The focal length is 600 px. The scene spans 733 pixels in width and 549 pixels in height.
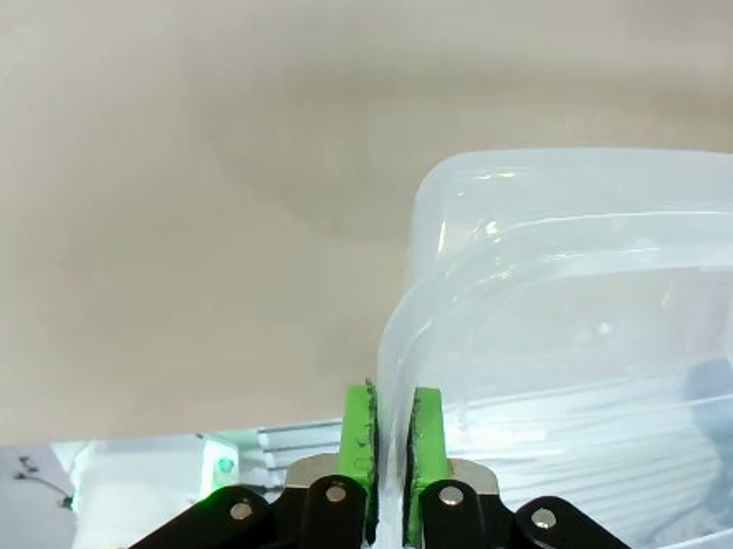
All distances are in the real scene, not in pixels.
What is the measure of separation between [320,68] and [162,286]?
0.162 m

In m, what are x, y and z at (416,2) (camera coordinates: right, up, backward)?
(0.025, 0.138, -0.282)

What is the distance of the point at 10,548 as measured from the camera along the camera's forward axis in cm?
183.2

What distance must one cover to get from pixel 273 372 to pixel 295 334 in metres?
0.035

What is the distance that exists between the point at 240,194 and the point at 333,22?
4.23 inches

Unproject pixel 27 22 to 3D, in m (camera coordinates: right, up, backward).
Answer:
(-0.180, 0.135, -0.265)

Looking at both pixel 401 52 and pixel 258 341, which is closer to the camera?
pixel 401 52

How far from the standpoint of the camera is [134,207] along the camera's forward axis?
0.326 meters

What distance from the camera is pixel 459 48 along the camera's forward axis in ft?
0.971

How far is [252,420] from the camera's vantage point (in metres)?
0.413

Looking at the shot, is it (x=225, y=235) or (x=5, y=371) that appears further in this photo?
(x=5, y=371)

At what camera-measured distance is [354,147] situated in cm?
31.9

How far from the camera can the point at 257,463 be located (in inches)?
24.15

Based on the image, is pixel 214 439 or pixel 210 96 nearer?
pixel 210 96

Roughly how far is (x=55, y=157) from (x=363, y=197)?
17.8 cm

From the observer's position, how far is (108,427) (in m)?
0.408

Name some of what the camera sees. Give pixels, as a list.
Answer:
- basket wall [573, 181]

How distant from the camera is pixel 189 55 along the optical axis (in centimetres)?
28.6
